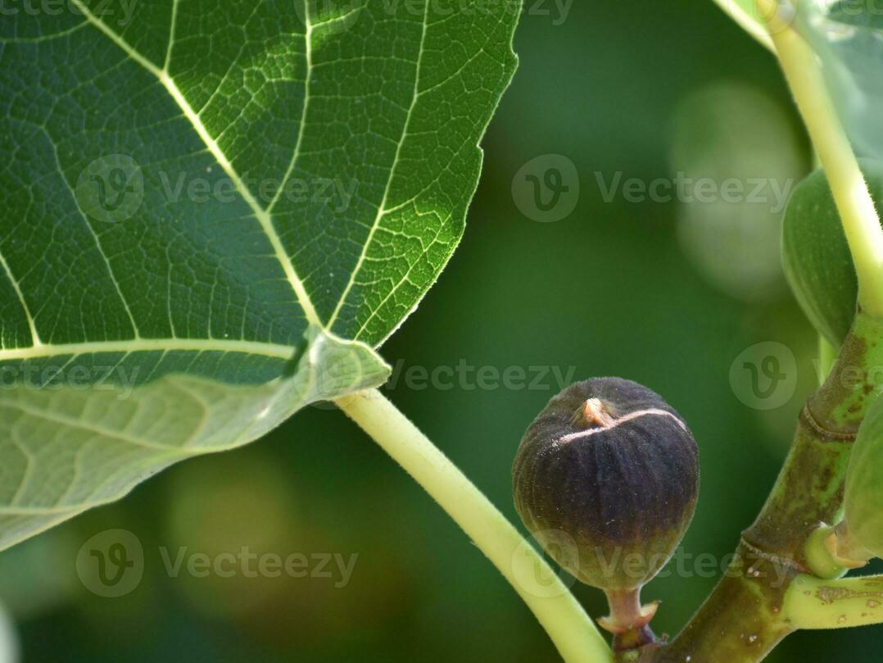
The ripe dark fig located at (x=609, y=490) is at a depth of 16 inches.
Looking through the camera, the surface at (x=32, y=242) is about 16 inches away.
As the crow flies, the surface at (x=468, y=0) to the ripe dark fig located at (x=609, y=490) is 4 inches.
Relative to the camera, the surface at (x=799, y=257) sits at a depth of 17 inches.
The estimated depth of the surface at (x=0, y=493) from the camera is 14 inches.
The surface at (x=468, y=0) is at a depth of 16 inches.
